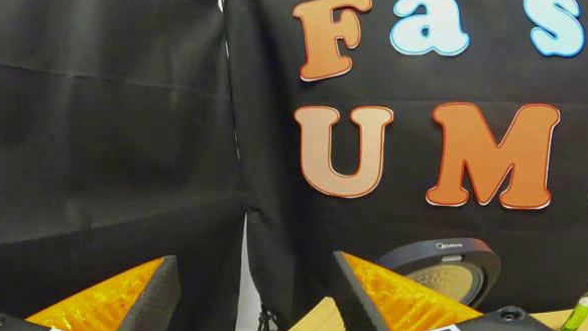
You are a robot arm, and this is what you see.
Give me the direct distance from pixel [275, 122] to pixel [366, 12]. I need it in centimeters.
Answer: Approximately 55.3 centimeters.
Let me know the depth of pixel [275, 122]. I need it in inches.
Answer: Approximately 46.4 inches.
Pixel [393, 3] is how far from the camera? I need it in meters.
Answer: Approximately 0.855 meters.
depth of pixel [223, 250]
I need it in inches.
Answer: Approximately 43.2 inches.
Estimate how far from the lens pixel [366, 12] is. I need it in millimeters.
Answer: Approximately 908 millimeters.
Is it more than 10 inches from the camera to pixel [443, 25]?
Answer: Yes.
